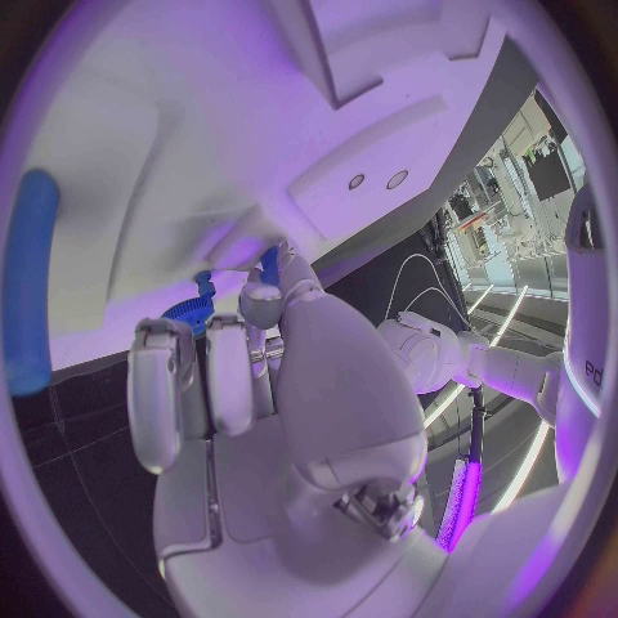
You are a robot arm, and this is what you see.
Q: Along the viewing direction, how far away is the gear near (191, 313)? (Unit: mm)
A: 152
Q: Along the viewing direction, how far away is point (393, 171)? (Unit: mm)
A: 108
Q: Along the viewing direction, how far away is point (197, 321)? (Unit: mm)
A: 164
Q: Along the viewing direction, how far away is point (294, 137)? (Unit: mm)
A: 64
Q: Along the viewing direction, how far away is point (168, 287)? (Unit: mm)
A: 111
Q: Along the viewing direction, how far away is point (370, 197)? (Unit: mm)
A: 133
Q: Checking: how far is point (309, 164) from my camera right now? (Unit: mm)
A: 84
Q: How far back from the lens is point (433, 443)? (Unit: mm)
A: 2239
